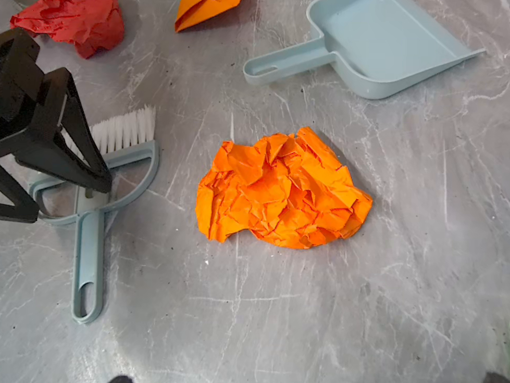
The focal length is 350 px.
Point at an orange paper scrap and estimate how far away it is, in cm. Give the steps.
Pixel: (275, 188)
Edges: (196, 207), (352, 179)
Span in the image = sqrt((352 - 196)^2 + (207 - 179)^2) = 158 px
True span ≈ 11.4 cm
Depth = focal length * true span / span in the image = 350 * 11.4 / 158 = 25.3 cm
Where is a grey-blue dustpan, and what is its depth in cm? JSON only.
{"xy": [386, 47], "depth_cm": 31.6}
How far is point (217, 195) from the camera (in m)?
0.261
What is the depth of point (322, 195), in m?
0.239
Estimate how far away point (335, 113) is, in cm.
29.4
